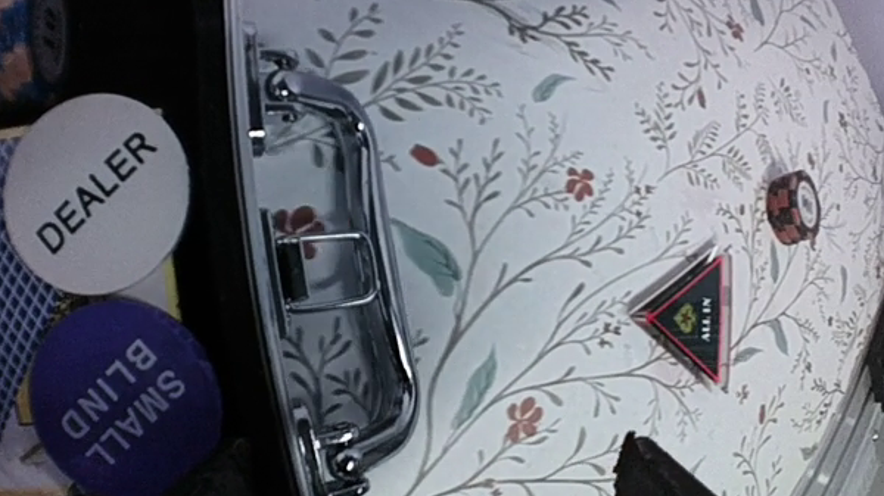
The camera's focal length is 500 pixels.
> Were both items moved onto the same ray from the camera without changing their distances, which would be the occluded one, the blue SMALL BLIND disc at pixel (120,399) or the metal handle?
the metal handle
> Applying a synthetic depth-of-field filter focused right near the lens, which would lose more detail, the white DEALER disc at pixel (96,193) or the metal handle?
the metal handle
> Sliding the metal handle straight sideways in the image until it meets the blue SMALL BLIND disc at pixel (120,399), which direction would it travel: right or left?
left
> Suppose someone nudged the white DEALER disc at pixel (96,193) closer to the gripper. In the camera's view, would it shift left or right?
right
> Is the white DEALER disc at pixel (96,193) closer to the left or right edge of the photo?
left
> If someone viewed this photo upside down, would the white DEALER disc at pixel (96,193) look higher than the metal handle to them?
no
